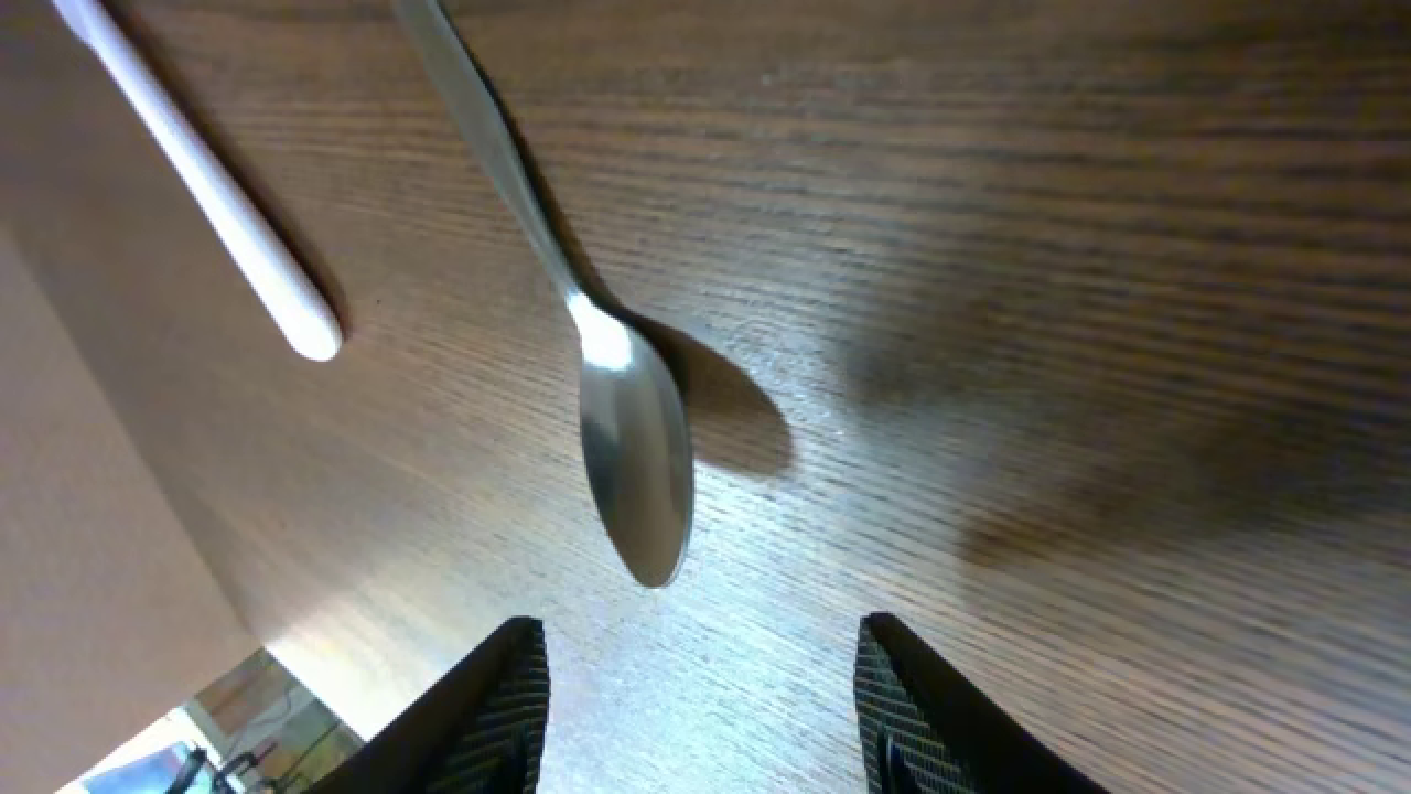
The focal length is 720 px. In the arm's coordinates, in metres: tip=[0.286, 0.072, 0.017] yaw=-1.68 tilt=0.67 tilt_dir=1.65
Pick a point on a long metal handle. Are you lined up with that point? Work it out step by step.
Long metal handle: at (457, 80)
Going straight down, the gripper lands at: (800, 547)
Gap right in the picture ~ -0.065 m
Gap up in the picture ~ 0.061 m
Picture right, in the arm's axes = (cos(yaw), sin(yaw)) = (cos(-1.68), sin(-1.68)) = (-0.109, -0.994)
Picture up, in the arm's axes = (-sin(yaw), cos(yaw)) = (0.994, -0.109)
Move = gap right * picture right + gap up * picture up = -0.065 * (-0.109, -0.994) + 0.061 * (0.994, -0.109) = (0.068, 0.058) m
New position = tip + move = (0.286, 0.072) + (0.068, 0.058) = (0.354, 0.130) m
Distance to move = sqrt(0.068**2 + 0.058**2) = 0.089 m
Lined up (within 0.02 m)? 0.089 >= 0.02, so no
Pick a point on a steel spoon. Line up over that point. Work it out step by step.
Steel spoon: at (629, 395)
Going straight down, the gripper lands at: (800, 547)
Gap right in the picture ~ -0.030 m
Gap up in the picture ~ 0.018 m
Picture right, in the arm's axes = (cos(yaw), sin(yaw)) = (cos(-1.68), sin(-1.68)) = (-0.109, -0.994)
Picture up, in the arm's axes = (-sin(yaw), cos(yaw)) = (0.994, -0.109)
Move = gap right * picture right + gap up * picture up = -0.030 * (-0.109, -0.994) + 0.018 * (0.994, -0.109) = (0.021, 0.028) m
New position = tip + move = (0.286, 0.072) + (0.021, 0.028) = (0.307, 0.100) m
Distance to move = sqrt(0.021**2 + 0.028**2) = 0.035 m
Already lined up (within 0.02 m)? 0.035 >= 0.02, so no
